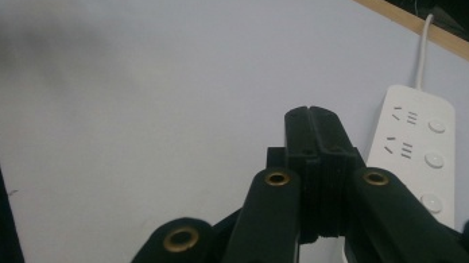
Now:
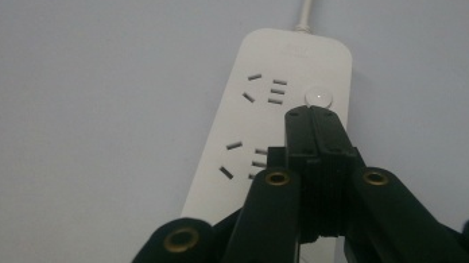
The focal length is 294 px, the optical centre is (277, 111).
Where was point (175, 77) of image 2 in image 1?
[334, 103]
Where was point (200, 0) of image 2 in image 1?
[344, 64]
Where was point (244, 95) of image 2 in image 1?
[393, 115]
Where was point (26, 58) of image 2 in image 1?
[244, 75]
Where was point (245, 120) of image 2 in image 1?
[395, 128]
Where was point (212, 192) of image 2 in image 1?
[382, 157]
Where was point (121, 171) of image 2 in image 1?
hidden
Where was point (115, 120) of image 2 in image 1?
hidden
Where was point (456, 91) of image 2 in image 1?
out of view
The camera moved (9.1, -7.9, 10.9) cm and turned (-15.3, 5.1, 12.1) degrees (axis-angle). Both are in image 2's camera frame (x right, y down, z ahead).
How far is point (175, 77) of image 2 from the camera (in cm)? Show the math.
In image 1: (334, 103)
Lens distortion: small
With the camera's turn undone = (334, 103) rotated by (15.3, -5.1, -12.1) degrees = (298, 13)
Shift in x = 298 − 175 = 123 px
Pixels from centre = 298 − 277 = 21 px
Depth = (focal length × move right − pixels from centre × move ahead) / shift = (294 × 9.1 − 21 × 10.9) / 123 = (2675.4 − 228.9) / 123 = 2446.5 / 123 = 19.9 cm
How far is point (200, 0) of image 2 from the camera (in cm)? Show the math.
In image 1: (344, 64)
Lens distortion: small
With the camera's turn undone = (344, 64) rotated by (15.3, -5.1, -12.1) degrees = (301, -32)
Shift in x = 301 − 200 = 101 px
Pixels from centre = 301 − 277 = 24 px
Depth = (focal length × move right − pixels from centre × move ahead) / shift = (294 × 9.1 − 24 × 10.9) / 101 = (2675.4 − 261.6) / 101 = 2413.8 / 101 = 23.9 cm
